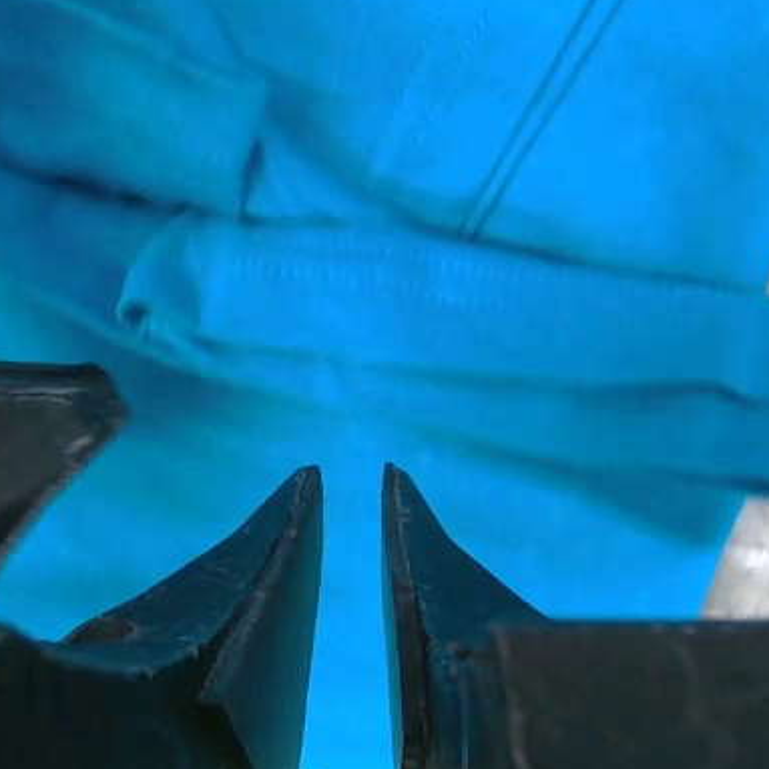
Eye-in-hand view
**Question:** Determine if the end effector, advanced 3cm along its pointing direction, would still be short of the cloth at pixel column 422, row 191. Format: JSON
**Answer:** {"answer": true}

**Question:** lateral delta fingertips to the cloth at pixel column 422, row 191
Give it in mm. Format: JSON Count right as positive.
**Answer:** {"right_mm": 14}

